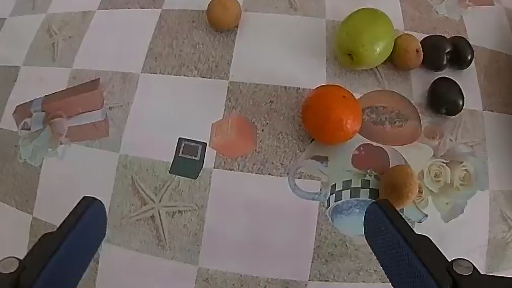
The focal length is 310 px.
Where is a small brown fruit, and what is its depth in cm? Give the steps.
Location: (223, 12)
Opposite edges: (206, 13), (241, 13)
Size in the image = 241 - 206 = 35 px
Actual size: about 2.5 cm
Distance from the camera = focal length * actual size / size in the image = 310 * 2.5 / 35 = 22.1 cm
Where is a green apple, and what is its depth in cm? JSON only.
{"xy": [365, 38], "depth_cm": 18.0}
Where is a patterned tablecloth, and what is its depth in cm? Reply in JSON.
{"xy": [177, 81], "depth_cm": 21.9}
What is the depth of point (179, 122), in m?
0.21
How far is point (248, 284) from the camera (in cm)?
16.4
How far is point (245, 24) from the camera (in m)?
0.23
